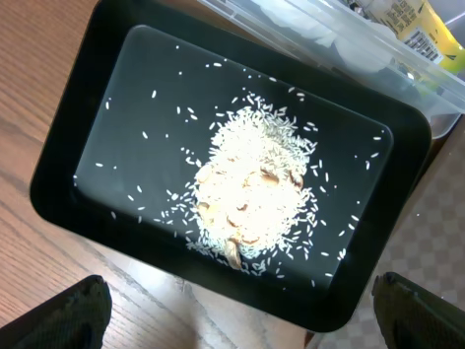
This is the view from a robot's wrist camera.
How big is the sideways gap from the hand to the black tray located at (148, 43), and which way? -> Left 0.078 meters.
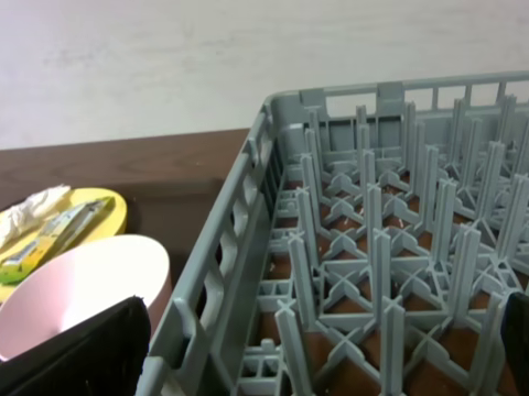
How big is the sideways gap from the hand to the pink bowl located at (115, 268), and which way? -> Left 0.177 meters.
